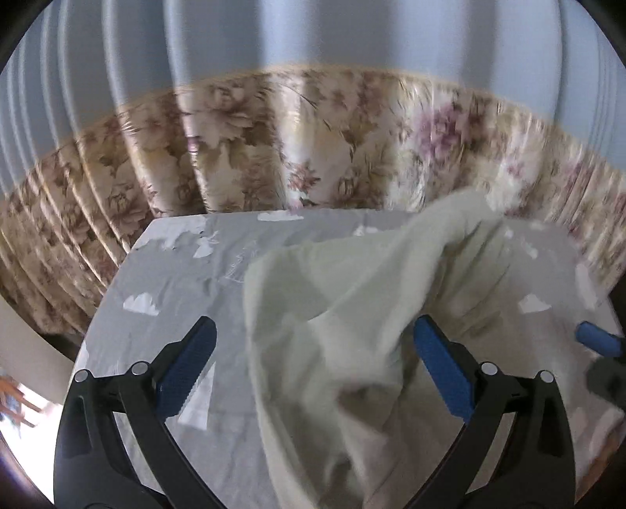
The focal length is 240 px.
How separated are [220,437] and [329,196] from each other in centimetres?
39.9

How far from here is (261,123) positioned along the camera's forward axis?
41.6 centimetres

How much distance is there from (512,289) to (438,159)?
10.55 inches

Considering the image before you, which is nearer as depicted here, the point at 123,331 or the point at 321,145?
the point at 123,331

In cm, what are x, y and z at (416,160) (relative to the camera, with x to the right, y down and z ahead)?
(20.5, -17.9, 42.4)

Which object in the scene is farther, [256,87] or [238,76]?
[256,87]

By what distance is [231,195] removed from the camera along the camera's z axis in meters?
0.46

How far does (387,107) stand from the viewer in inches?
15.14

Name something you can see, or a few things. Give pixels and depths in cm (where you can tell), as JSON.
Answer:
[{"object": "grey sheet", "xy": [176, 282], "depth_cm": 31.2}, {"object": "pale garment", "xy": [352, 313]}]

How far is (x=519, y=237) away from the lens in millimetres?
351

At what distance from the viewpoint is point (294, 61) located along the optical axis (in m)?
0.26

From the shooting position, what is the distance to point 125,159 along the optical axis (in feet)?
1.29

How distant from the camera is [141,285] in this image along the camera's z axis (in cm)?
30.7

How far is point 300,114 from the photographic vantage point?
0.31 metres

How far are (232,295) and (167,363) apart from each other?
0.768ft

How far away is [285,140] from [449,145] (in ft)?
0.98

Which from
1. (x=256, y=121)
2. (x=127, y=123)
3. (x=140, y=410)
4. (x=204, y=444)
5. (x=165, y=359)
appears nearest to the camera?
(x=140, y=410)

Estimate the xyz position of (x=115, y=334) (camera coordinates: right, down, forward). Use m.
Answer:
(-0.281, 0.118, 0.242)
